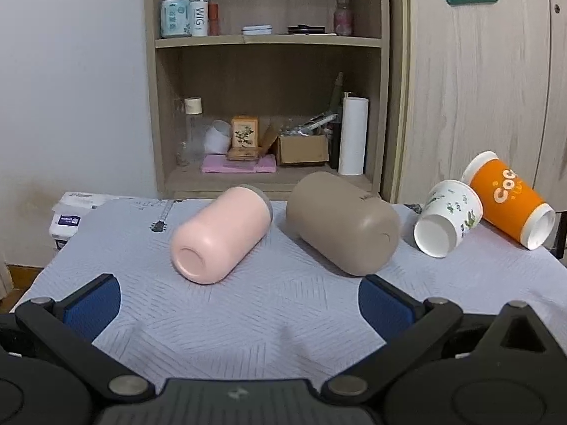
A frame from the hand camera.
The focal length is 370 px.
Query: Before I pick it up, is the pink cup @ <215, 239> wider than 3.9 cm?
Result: yes
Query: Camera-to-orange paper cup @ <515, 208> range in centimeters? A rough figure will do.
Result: 36
